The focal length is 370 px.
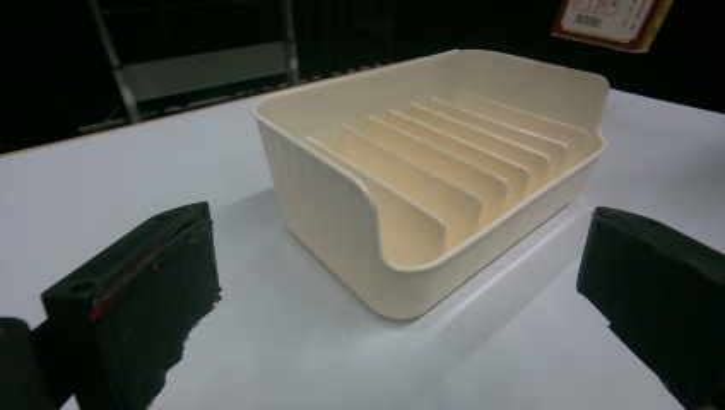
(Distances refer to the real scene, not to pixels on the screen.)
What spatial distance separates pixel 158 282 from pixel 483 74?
33.4 cm

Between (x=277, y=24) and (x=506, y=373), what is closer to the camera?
(x=506, y=373)

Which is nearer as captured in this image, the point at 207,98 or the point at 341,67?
the point at 207,98

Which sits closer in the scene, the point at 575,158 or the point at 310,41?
the point at 575,158

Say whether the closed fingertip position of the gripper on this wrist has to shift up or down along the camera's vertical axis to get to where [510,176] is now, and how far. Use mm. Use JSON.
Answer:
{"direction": "up", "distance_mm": 25}

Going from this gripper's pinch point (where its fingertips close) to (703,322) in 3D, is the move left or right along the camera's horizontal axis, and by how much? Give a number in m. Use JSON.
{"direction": "right", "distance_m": 0.048}

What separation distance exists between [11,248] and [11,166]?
0.142m

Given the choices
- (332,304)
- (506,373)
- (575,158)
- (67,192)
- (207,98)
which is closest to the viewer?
(506,373)

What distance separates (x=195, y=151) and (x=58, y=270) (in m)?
0.168

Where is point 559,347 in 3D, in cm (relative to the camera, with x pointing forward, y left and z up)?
(19.6, -10.5, -7.6)

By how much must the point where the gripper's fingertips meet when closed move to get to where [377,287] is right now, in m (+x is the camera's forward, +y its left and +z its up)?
(0.079, 0.002, -0.035)

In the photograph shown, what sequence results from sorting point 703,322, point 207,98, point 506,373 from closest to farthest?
point 703,322 < point 506,373 < point 207,98

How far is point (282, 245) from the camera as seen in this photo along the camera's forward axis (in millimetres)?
262

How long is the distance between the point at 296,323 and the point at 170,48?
1719 mm

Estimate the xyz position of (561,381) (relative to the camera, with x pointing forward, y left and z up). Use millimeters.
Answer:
(181, -98, -87)

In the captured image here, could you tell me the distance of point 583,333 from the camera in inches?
8.00

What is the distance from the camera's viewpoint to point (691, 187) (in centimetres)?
32.4

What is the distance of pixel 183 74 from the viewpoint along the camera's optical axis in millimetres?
1617

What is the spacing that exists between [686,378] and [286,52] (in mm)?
1952

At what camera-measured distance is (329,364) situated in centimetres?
18.9

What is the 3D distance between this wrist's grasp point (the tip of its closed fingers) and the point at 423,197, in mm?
120

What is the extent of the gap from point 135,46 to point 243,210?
1581mm

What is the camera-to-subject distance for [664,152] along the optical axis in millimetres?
375

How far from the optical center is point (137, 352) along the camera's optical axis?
0.205 ft

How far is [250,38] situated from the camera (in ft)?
5.659

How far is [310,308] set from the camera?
0.218m

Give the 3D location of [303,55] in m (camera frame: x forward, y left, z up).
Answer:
(1.926, 0.308, 0.781)
